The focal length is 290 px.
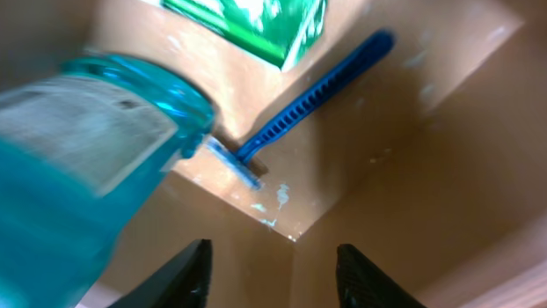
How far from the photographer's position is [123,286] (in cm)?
13.3

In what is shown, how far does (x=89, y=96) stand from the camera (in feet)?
0.388

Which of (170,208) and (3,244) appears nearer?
(3,244)

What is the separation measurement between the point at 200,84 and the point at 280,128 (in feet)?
0.172

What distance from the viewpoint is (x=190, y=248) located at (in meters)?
0.083

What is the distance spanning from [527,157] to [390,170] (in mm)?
68

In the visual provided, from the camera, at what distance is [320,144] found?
0.563ft

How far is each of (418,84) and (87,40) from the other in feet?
0.589

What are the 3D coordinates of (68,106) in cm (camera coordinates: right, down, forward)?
(-7.9, -1.8, 10.8)

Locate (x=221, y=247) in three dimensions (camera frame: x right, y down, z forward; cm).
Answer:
(-3.4, 6.0, 18.3)

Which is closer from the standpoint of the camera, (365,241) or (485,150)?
(485,150)

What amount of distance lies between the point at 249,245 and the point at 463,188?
0.134 meters

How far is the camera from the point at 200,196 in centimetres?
20.0

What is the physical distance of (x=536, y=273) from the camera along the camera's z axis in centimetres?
7.9

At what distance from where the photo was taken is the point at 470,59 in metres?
0.138

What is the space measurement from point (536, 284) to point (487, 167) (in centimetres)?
4.6

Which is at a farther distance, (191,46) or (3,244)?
(191,46)

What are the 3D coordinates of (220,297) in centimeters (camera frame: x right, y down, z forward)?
(-3.0, 7.9, 15.8)

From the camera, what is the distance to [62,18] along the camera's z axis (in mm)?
132

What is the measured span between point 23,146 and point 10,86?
0.201 ft

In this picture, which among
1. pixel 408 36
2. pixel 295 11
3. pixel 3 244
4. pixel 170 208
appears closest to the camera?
pixel 3 244

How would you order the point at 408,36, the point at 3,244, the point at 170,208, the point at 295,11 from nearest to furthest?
the point at 3,244, the point at 295,11, the point at 408,36, the point at 170,208

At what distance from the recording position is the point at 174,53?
156 mm
